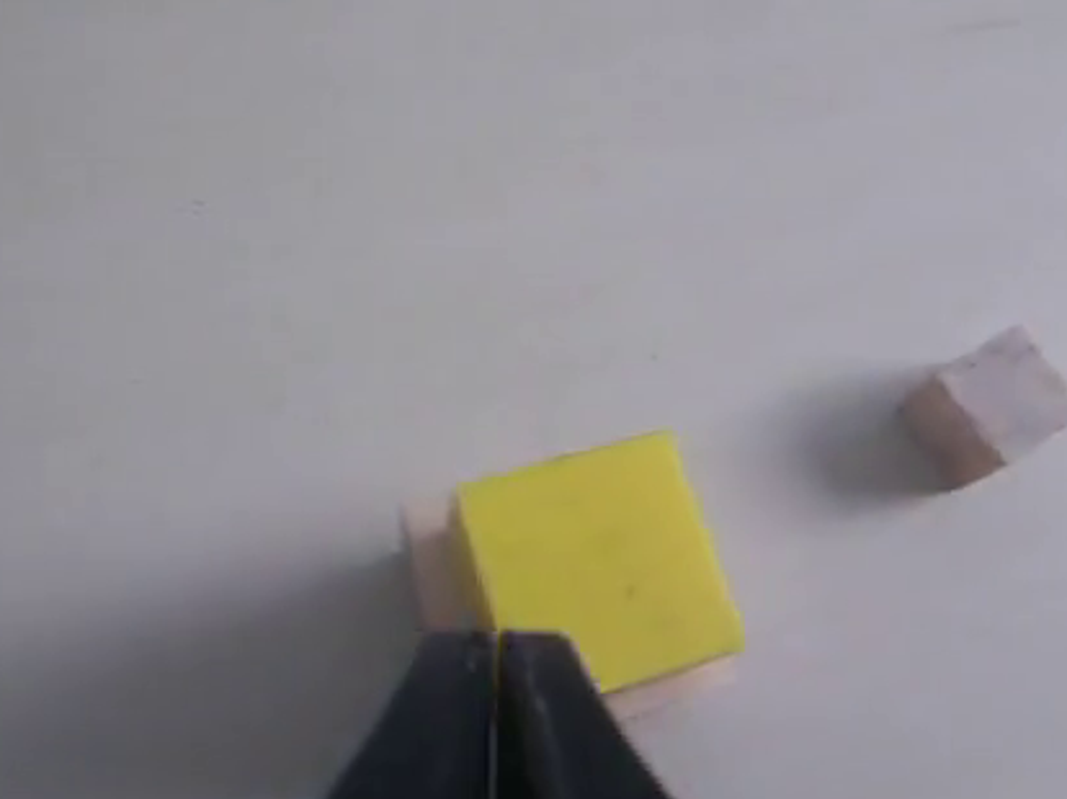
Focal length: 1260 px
The breadth of the medium grainy wood cube at [998, 400] is about 2 inches.
The camera is separated from the medium grainy wood cube at [998, 400] by 18 inches.
